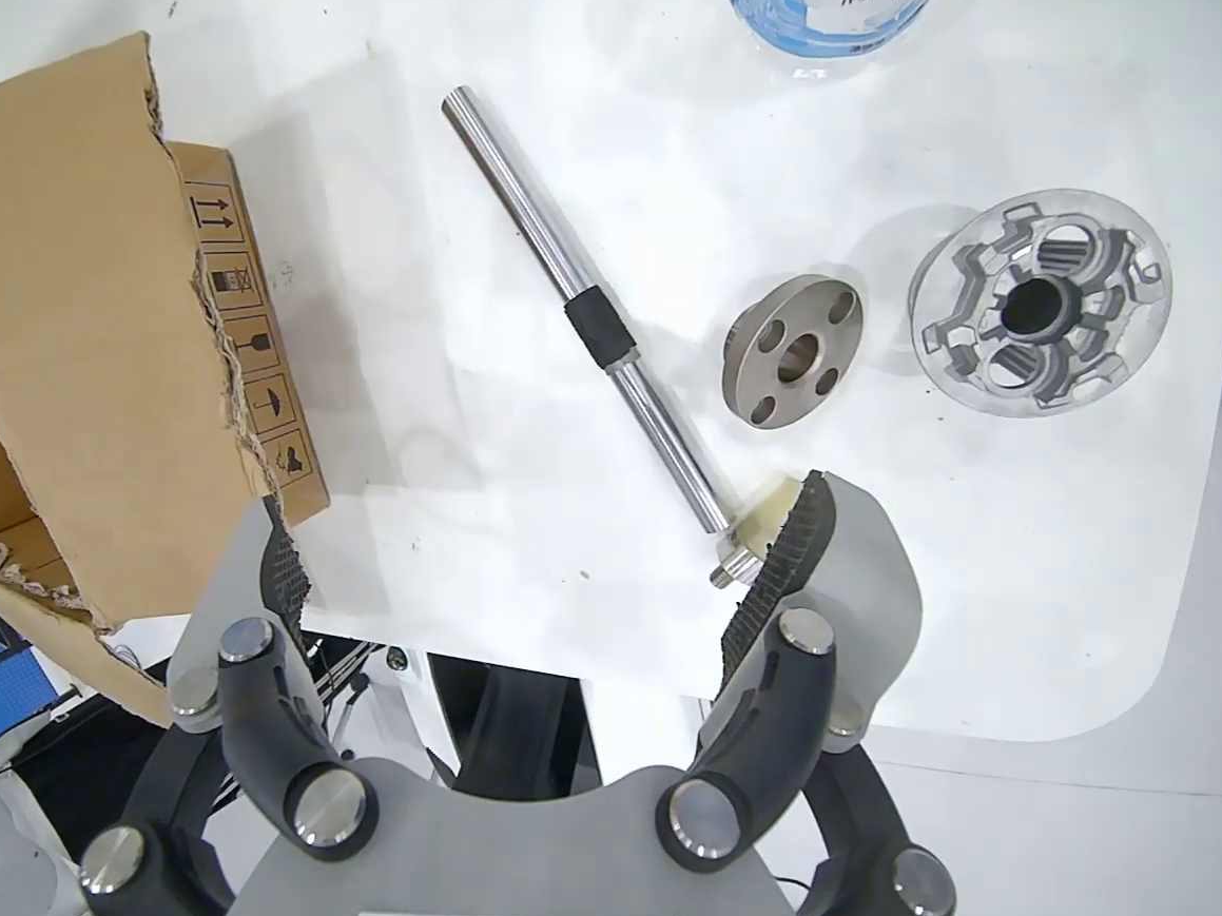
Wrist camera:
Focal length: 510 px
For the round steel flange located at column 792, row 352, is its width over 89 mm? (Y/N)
N
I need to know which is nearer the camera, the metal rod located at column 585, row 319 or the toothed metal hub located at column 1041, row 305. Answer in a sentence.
Comparing the metal rod located at column 585, row 319 with the toothed metal hub located at column 1041, row 305, the nearer to the camera is the toothed metal hub.
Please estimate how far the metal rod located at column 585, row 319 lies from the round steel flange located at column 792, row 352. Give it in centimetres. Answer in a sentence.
Taking depth into account, the metal rod located at column 585, row 319 and the round steel flange located at column 792, row 352 are 8.8 cm apart.
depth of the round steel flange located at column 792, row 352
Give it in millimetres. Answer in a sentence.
The range from the camera to the round steel flange located at column 792, row 352 is 177 mm.
